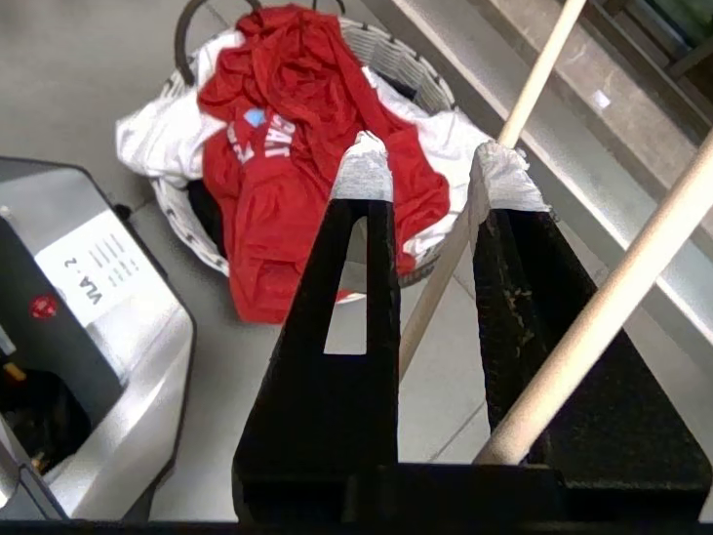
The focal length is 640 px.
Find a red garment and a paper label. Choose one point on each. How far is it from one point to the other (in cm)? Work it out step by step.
Red garment: at (290, 75), depth ≈ 71.7 cm
Paper label: at (95, 264), depth ≈ 73.4 cm
Gap across the image ≈ 31.2 cm
Depth gap = 73.4 - 71.7 = 1.7 cm
Distance = √(gap across the image² + depth gap²) = √(31.2² + 1.7²) = 31.2 cm
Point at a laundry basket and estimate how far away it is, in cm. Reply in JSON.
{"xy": [380, 51], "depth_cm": 82.9}
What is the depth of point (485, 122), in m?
1.15
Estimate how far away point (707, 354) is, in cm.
107.6
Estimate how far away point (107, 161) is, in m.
1.01
